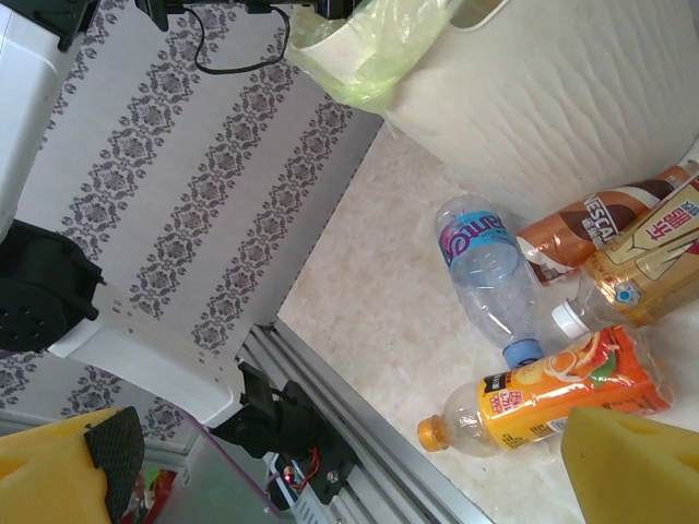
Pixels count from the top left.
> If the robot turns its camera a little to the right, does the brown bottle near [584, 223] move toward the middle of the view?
yes
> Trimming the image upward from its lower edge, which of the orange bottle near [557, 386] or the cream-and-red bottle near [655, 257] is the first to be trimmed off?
the orange bottle
